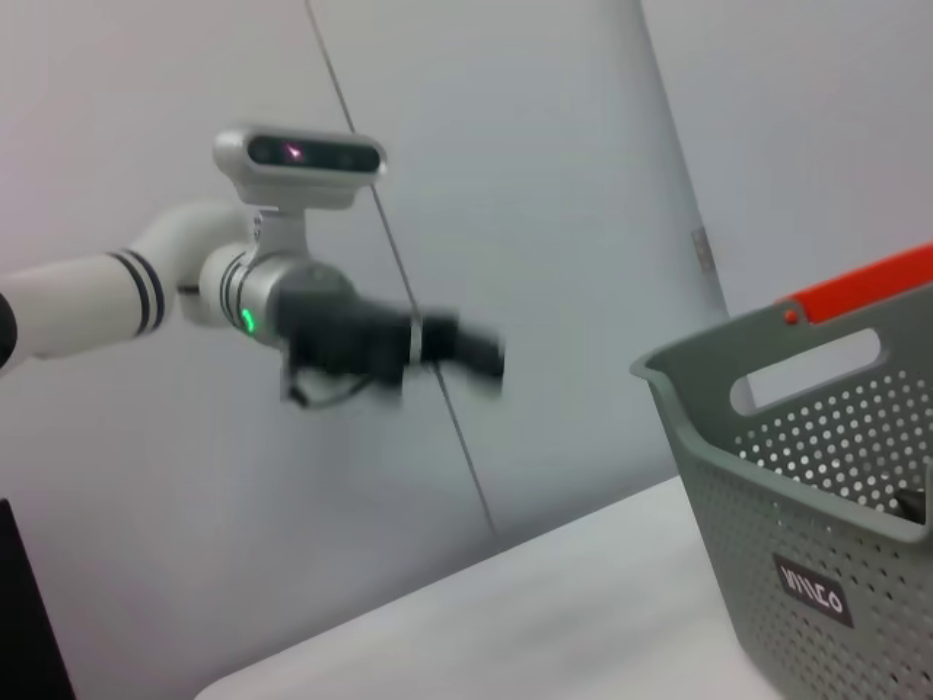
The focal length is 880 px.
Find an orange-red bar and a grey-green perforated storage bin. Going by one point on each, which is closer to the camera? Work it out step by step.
Orange-red bar: at (898, 273), depth ≈ 61.0 cm
Grey-green perforated storage bin: at (821, 562), depth ≈ 38.3 cm
Comparison: 38.3 < 61.0
Closer to the camera: grey-green perforated storage bin
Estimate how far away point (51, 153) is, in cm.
75.2
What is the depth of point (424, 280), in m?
0.84
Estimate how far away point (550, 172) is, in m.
0.85
